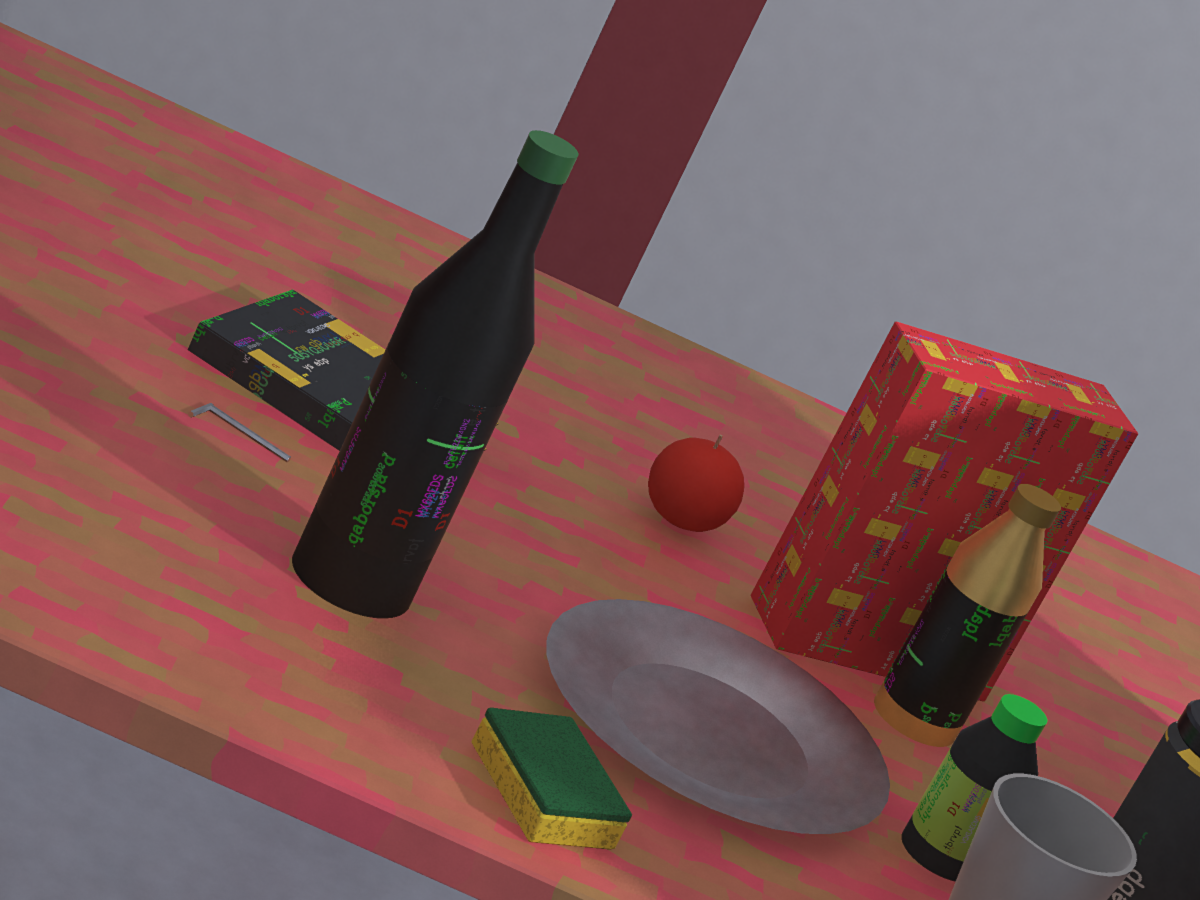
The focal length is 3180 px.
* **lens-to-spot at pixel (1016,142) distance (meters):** 4.3
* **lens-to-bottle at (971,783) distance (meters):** 1.9
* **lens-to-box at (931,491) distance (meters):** 2.0
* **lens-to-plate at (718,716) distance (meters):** 1.9
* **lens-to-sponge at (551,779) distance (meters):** 1.7
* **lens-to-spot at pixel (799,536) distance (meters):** 2.1
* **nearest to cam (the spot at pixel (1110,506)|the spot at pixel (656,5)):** spot at pixel (656,5)
